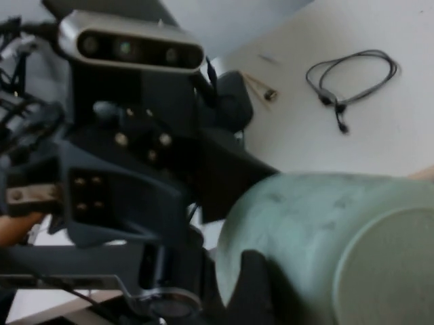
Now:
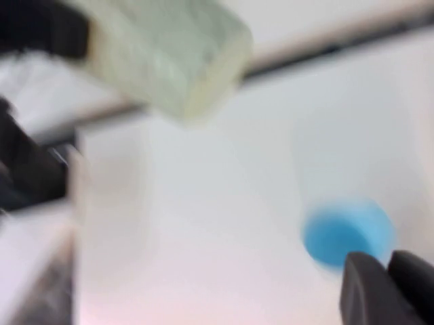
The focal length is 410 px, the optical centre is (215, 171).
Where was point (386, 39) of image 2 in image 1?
out of view
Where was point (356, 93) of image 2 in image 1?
out of view
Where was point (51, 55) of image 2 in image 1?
moved
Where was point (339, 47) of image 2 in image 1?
out of view
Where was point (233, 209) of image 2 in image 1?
out of view
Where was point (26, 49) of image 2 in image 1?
moved
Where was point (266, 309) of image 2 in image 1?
out of view
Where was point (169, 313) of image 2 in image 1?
out of view
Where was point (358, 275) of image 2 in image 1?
on the gripper
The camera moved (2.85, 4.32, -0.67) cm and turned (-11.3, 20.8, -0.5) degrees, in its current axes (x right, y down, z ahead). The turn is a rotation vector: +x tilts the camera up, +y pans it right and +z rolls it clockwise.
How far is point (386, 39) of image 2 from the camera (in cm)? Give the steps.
Same point in image 1: out of view, so can't triangulate
Depth: about 57.5 cm
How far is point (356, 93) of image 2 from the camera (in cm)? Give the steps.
Same point in image 1: out of view, so can't triangulate
Depth: about 54.6 cm
